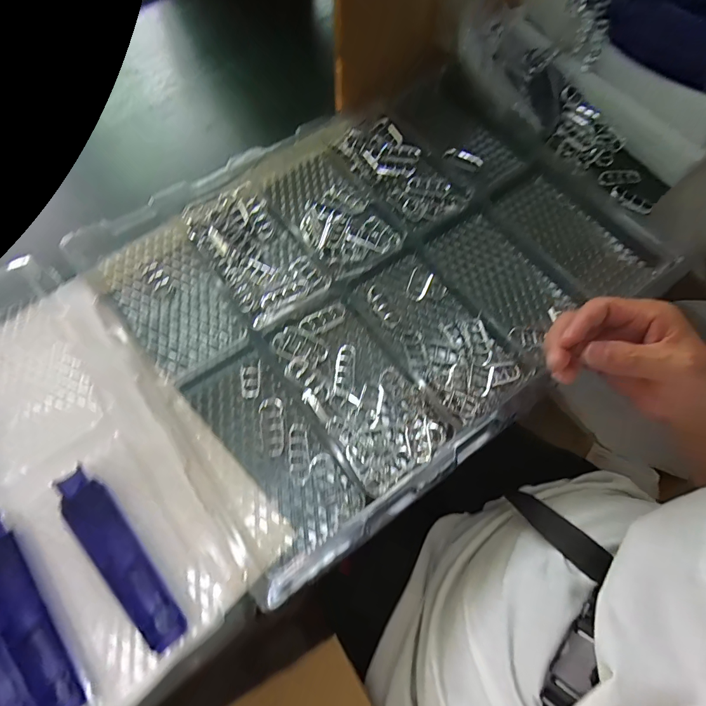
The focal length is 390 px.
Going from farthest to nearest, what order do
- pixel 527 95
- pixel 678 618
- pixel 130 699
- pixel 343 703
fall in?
pixel 527 95 → pixel 343 703 → pixel 130 699 → pixel 678 618

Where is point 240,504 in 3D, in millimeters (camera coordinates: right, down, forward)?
(-102, 137, 352)

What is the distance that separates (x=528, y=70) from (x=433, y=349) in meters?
0.409

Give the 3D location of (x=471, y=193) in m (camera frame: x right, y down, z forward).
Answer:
(0.143, -0.192, 0.470)

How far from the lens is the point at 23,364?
397 millimetres

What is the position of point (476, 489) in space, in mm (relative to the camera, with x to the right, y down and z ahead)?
(141, 156, 444)

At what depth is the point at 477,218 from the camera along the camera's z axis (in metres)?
0.465

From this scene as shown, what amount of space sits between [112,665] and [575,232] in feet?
2.037

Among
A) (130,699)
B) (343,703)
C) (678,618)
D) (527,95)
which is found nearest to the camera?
(678,618)

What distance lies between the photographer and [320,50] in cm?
58.2

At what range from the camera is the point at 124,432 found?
36.9 centimetres

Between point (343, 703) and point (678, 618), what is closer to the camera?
point (678, 618)

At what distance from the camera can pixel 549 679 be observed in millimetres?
273

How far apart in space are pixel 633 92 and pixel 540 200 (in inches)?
7.67

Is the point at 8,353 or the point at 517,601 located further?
the point at 8,353

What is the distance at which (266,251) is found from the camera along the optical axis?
0.457 meters

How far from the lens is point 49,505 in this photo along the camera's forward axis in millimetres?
343

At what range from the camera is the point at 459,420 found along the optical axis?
373 millimetres

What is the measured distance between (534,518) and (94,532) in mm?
382

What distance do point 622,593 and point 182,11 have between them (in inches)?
36.46

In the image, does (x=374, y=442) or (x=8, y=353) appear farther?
(x=8, y=353)

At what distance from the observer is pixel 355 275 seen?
0.439 m

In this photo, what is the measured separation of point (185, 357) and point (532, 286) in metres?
0.388
